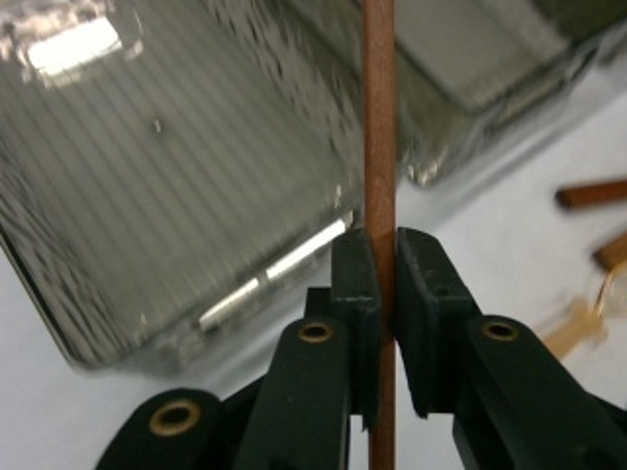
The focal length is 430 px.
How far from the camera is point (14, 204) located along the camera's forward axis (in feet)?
0.629

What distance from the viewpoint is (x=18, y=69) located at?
276 millimetres

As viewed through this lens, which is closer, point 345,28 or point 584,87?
point 345,28

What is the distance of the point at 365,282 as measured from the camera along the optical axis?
0.080 m

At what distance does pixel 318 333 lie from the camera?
0.236 feet

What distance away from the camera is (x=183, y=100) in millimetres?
272

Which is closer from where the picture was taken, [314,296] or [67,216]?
[314,296]

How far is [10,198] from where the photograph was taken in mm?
191

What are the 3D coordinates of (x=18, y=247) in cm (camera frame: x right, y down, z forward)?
(-10.6, 0.5, 16.2)

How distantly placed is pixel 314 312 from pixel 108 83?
25.4 cm

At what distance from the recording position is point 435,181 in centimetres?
25.5

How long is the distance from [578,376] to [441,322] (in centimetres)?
20.1

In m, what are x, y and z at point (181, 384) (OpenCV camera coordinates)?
(-0.064, 0.073, 0.213)

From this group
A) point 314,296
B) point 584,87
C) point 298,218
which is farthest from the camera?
point 584,87

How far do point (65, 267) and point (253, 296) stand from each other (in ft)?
0.283

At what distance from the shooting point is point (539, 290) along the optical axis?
0.774 ft

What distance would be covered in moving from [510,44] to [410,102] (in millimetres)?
150
